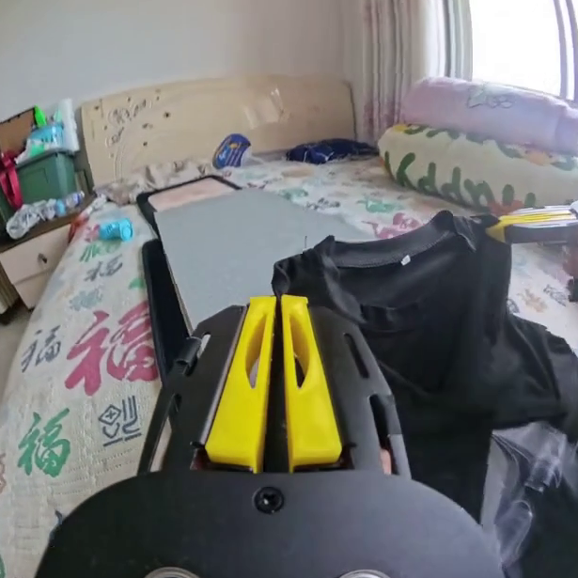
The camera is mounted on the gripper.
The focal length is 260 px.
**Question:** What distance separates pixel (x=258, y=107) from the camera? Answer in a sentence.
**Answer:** The distance from the camera to pixel (x=258, y=107) is 2.070 m.

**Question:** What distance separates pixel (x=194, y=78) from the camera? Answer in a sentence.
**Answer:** The distance from the camera to pixel (x=194, y=78) is 1.715 m.

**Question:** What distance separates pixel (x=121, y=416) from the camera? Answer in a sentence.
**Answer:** The distance from the camera to pixel (x=121, y=416) is 0.341 m.

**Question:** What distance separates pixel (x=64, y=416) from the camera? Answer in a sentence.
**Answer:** The distance from the camera to pixel (x=64, y=416) is 0.331 m.

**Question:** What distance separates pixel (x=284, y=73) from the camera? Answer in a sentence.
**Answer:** The distance from the camera to pixel (x=284, y=73) is 2.030 m.

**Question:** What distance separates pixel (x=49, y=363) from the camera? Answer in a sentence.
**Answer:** The distance from the camera to pixel (x=49, y=363) is 0.430 m.

